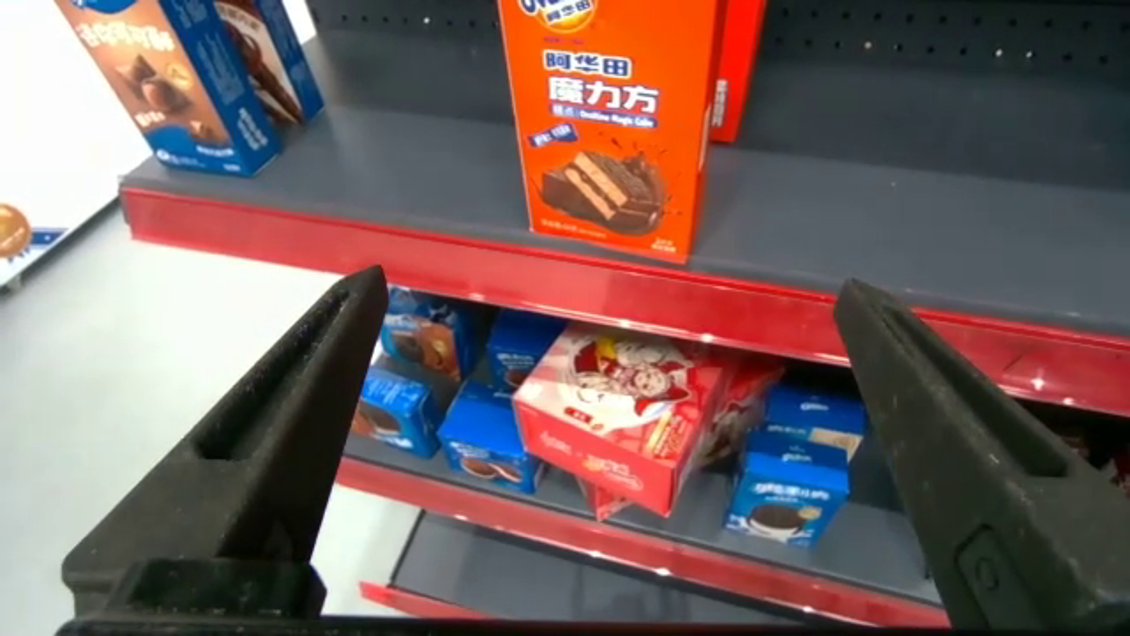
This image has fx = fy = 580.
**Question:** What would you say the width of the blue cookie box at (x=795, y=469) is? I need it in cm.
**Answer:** That'd be about 9.7cm.

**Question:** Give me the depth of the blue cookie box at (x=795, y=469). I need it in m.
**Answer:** 0.563m or so.

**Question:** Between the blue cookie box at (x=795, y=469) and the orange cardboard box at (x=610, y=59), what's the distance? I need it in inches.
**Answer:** Close to 17.7in.

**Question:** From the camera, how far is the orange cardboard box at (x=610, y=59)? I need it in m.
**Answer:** Close to 0.260m.

